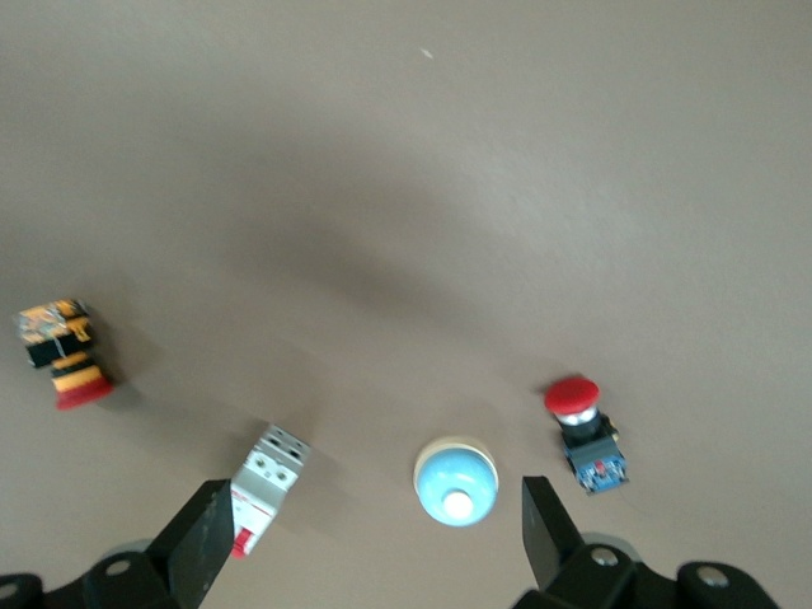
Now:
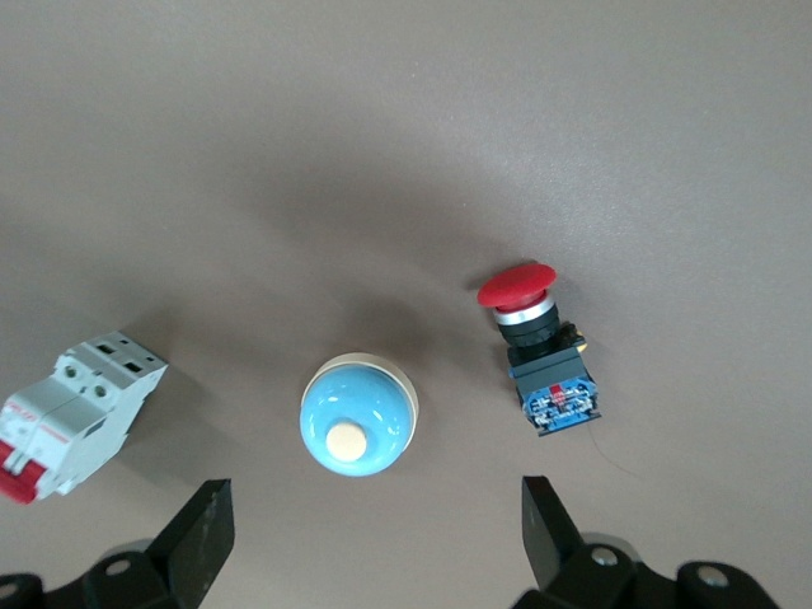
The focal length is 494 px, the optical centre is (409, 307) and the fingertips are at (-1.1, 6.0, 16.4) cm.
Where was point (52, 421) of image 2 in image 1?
[258, 501]
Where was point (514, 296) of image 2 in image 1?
[572, 406]
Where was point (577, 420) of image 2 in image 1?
[613, 484]
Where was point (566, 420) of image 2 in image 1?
[605, 484]
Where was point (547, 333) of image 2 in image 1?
[593, 429]
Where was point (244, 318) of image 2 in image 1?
[370, 414]
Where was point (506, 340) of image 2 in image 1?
[562, 428]
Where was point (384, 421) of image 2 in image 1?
[483, 489]
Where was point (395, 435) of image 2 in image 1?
[490, 498]
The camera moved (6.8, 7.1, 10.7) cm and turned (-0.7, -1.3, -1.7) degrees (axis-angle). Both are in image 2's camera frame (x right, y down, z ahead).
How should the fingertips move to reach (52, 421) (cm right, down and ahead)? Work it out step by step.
In image 1: (258, 501)
Lens distortion: small
Corrected for the turn = (258, 501) rotated by (0.7, 1.3, 1.7) degrees = (265, 488)
Shift in x = 265 - 52 = 213 px
Pixels from centre = 265 - 409 = -144 px
Depth = (focal length * move right - pixels from centre * move ahead) / shift = (494 * 6.8 - (-144) * 10.7) / 213 = (3359.2 - (-1540.8)) / 213 = 4900 / 213 = 23.0 cm
Right of the camera: about -16.9 cm
Down from the camera: about 5.4 cm
Offset = (right, down, depth) - fingertips = (-16.9, 5.4, 23.0) - (-1.1, 6.0, 16.4) = (-15.8, -0.6, 6.6) cm
If I closed now, would that point be between the fingertips? no
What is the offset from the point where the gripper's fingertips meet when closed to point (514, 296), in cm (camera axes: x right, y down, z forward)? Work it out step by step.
In image 1: (572, 406)
Lens distortion: small
Corrected for the turn = (572, 406) rotated by (0.7, 1.3, 1.7) degrees = (581, 405)
Shift in y = 405 - 296 = 109 px
Pixels from centre = 405 - 307 = 98 px
Depth = (focal length * move down - pixels from centre * move ahead) / shift = (494 * 7.1 - 98 * 10.7) / 109 = (3507.4 - 1048.6) / 109 = 2458.8 / 109 = 22.6 cm
Right of the camera = (x - centre x) * depth / focal length = (514 - 409) * 22.6 / 494 = 4.8 cm
Down from the camera = (y - centre y) * depth / focal length = (296 - 307) * 22.6 / 494 = -0.5 cm
Offset = (right, down, depth) - fingertips = (4.8, -0.5, 22.6) - (-1.1, 6.0, 16.4) = (5.9, -6.5, 6.2) cm
If I closed now, would that point be between the fingertips? no
